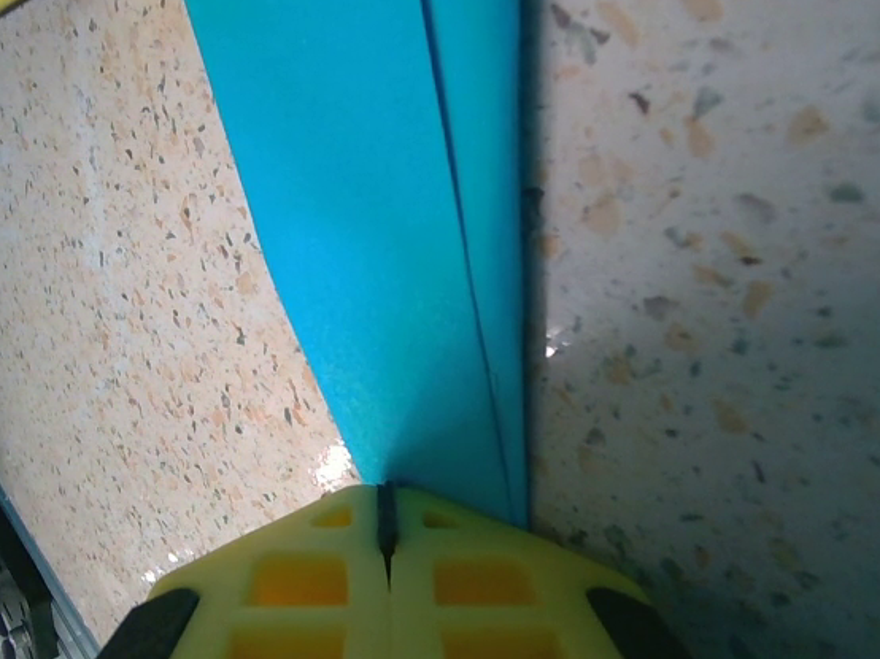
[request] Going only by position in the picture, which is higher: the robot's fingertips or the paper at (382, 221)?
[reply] the paper at (382, 221)
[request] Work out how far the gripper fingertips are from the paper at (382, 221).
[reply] 46 mm
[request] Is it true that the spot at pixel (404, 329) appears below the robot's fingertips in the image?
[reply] no
